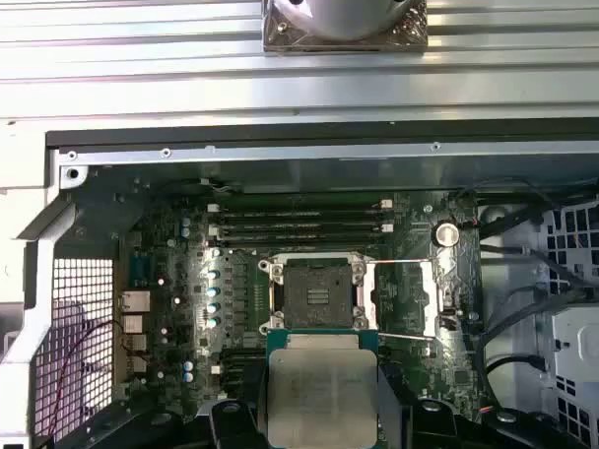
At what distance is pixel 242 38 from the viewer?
0.39 meters

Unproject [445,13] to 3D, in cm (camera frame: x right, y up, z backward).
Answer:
(14.4, 20.8, -38.3)

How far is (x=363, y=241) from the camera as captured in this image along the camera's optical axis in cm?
34.2

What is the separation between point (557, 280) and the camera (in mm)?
332

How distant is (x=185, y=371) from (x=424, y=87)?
0.34 meters

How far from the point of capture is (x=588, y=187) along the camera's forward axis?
31.6 cm

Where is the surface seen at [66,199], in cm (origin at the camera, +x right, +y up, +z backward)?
(-12.8, 1.4, -21.2)

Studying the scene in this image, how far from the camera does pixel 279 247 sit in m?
0.34

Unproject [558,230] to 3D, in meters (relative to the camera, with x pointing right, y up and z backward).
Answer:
(0.220, -0.005, -0.330)

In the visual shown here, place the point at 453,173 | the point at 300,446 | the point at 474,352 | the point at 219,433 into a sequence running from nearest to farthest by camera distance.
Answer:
the point at 219,433 < the point at 300,446 < the point at 453,173 < the point at 474,352

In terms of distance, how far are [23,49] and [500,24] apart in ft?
1.55

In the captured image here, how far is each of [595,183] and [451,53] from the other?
174 millimetres

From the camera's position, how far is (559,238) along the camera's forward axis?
331mm

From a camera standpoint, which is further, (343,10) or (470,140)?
(343,10)

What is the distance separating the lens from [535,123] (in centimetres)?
19.9

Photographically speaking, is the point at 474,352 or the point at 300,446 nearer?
the point at 300,446

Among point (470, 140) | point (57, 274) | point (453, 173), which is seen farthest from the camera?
point (453, 173)

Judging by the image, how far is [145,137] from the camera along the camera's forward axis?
7.92 inches

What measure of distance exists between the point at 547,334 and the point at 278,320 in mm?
199

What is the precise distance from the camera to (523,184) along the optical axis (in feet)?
1.10

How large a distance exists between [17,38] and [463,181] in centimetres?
44.8

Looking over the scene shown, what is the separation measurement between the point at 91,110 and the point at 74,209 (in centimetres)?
21.1

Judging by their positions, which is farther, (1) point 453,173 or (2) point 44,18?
(2) point 44,18
